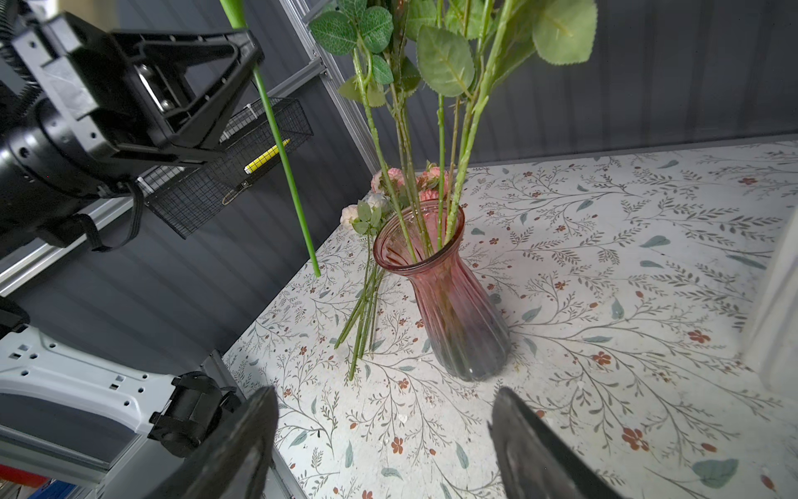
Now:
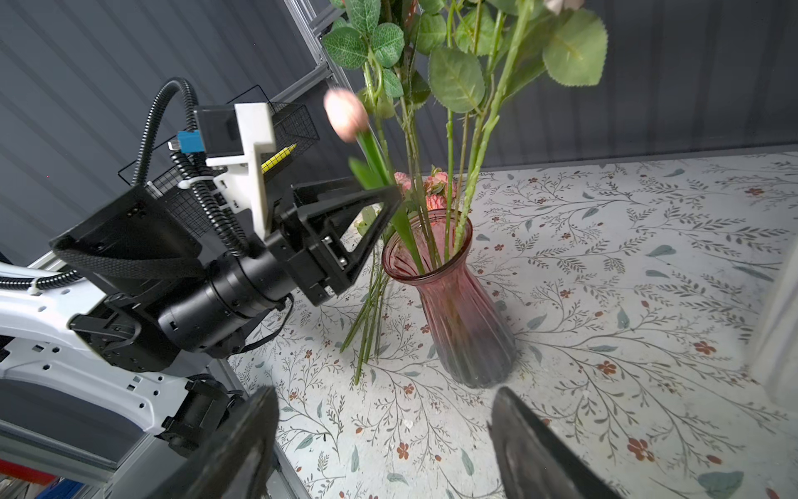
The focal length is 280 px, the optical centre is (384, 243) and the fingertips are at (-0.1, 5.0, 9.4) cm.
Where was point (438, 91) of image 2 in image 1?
[427, 74]
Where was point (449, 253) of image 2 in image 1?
[441, 243]
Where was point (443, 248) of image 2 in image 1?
[436, 239]
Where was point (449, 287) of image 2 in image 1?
[442, 278]
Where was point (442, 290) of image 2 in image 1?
[434, 281]
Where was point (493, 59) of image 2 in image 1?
[482, 40]
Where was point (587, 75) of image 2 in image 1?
[577, 52]
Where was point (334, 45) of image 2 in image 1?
[322, 31]
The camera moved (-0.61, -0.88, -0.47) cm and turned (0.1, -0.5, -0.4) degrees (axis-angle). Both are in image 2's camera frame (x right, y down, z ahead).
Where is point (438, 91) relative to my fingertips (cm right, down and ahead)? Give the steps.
In image 1: (427, 74)
Lens distortion: small
With the camera's turn undone = (427, 74) rotated by (-0.1, 0.5, 0.4) degrees = (431, 75)
Parallax in y = 75 - 91 = -16 px
Pixels from centre = 75 - 243 = -168 px
Depth = (focal length * move down - pixels from centre * move ahead) / parallax = (280 * (-0.88) - (-168) * (-0.47)) / (-16) = (-246.4 - 78.96) / (-16) = -325.36 / (-16) = 20.3 cm
Right of the camera ≈ 3.9 cm
Down from the camera ≈ -10.3 cm
From the fingertips = (right, down, depth) - fingertips = (3.9, -10.3, 20.3) - (-0.1, 5.0, 9.4) = (4.0, -15.3, 10.9) cm
Is that point where the fingertips would close? no
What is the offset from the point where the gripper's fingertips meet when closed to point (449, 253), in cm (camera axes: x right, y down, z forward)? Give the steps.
In image 1: (441, 243)
Lens distortion: small
With the camera's turn undone = (441, 243) rotated by (-0.1, 0.5, 0.4) degrees = (444, 244)
Parallax in y = 244 - 253 = -9 px, too small to triangulate
Depth by eye ≈ 30.1 cm
Right of the camera = (x - centre x) * depth / focal length = (449 - 384) * 30.1 / 280 = 7.0 cm
Down from the camera = (y - centre y) * depth / focal length = (253 - 243) * 30.1 / 280 = 1.1 cm
From the fingertips = (right, down, depth) - fingertips = (7.0, 1.1, 30.1) - (-0.1, 5.0, 9.4) = (7.1, -3.9, 20.7) cm
Is that point where the fingertips would close? no
